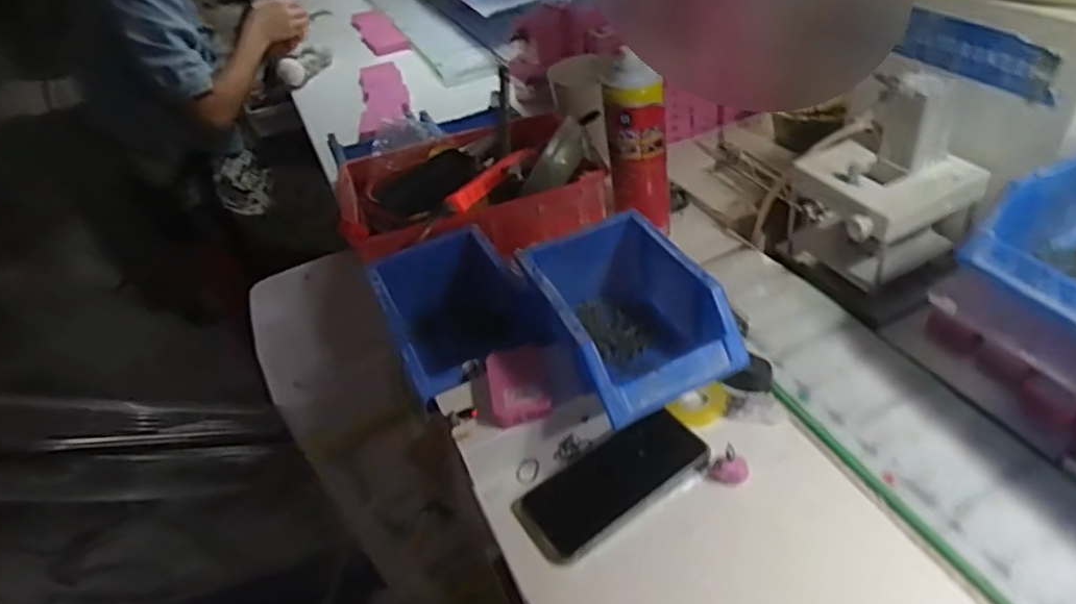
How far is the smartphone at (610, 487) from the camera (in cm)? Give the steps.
Edges: (531, 540), (688, 427)
True size across the view ≈ 15.3 cm
Apparent size = sqrt((688 - 531)^2 + (540 - 427)^2) = 193 px
Focal length ≈ 640 px
Distance = focal length * true size / apparent size = 640 * 15.3 / 193 = 50.7 cm
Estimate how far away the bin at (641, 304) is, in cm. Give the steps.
Edges: (594, 224), (688, 393)
True size across the view ≈ 15.8 cm
Apparent size = sqrt((688 - 594)^2 + (393 - 224)^2) = 193 px
Distance = focal length * true size / apparent size = 640 * 15.8 / 193 = 52.4 cm
